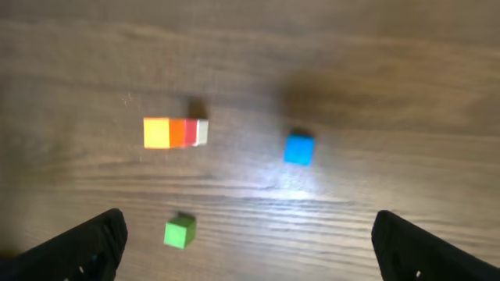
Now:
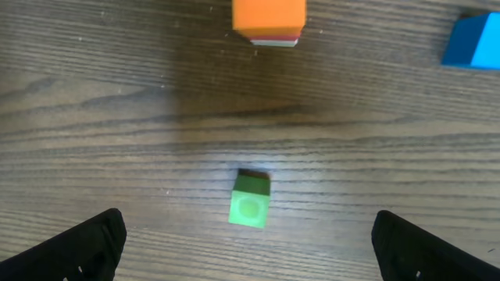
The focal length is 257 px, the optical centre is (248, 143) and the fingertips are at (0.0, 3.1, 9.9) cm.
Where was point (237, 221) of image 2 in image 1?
[169, 242]
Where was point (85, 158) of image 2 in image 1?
[97, 196]
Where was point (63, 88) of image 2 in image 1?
[91, 157]
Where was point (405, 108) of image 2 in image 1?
[270, 181]
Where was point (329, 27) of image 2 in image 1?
[224, 133]
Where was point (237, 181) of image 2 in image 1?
[173, 218]
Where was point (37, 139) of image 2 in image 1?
[74, 184]
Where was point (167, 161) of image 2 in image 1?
[140, 203]
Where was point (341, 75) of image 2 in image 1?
[233, 159]
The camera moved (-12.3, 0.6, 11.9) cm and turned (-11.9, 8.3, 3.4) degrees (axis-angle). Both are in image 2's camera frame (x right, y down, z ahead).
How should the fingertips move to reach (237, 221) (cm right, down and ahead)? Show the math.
Same point in image 1: (169, 242)
Lens distortion: small
With the camera's turn undone = (169, 242) rotated by (11.9, -8.3, -3.4) degrees = (137, 194)
Disparity in x = 137 - 237 = -100 px
Pixels from centre = 137 - 248 = -111 px
Depth = (focal length * move right - pixels from centre * move ahead) / disparity = (257 * (-12.3) - (-111) * 11.9) / (-100) = (-3161.1 - (-1320.9)) / (-100) = -1840.2 / (-100) = 18.4 cm
Right of the camera = (x - centre x) * depth / focal length = (237 - 248) * 18.4 / 257 = -0.8 cm
Down from the camera = (y - centre y) * depth / focal length = (221 - 143) * 18.4 / 257 = 5.6 cm
From the fingertips = (right, down, depth) - fingertips = (-0.8, 5.6, 18.4) - (0.0, 3.1, 9.9) = (-0.8, 2.5, 8.5) cm
Between the fingers? no
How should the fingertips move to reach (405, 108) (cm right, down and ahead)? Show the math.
Same point in image 1: (270, 181)
Lens distortion: small
With the camera's turn undone = (270, 181) rotated by (11.9, -8.3, -3.4) degrees = (233, 127)
Disparity in x = 233 - 405 = -172 px
Pixels from centre = 233 - 248 = -15 px
Depth = (focal length * move right - pixels from centre * move ahead) / disparity = (257 * (-12.3) - (-15) * 11.9) / (-172) = (-3161.1 - (-178.5)) / (-172) = -2982.6 / (-172) = 17.3 cm
Right of the camera = (x - centre x) * depth / focal length = (405 - 248) * 17.3 / 257 = 10.6 cm
Down from the camera = (y - centre y) * depth / focal length = (108 - 143) * 17.3 / 257 = -2.4 cm
From the fingertips = (right, down, depth) - fingertips = (10.6, -2.4, 17.3) - (0.0, 3.1, 9.9) = (10.6, -5.5, 7.4) cm
Between the fingers? no
